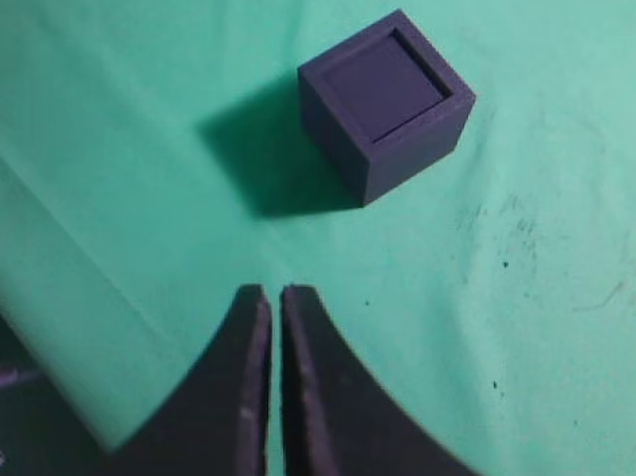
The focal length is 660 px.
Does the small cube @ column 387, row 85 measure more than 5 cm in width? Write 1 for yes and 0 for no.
1
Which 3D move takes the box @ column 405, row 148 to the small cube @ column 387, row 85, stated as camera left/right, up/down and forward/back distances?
left by 1.0 cm, up by 4.1 cm and forward by 0.9 cm
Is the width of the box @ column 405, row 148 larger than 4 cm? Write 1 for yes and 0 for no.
1
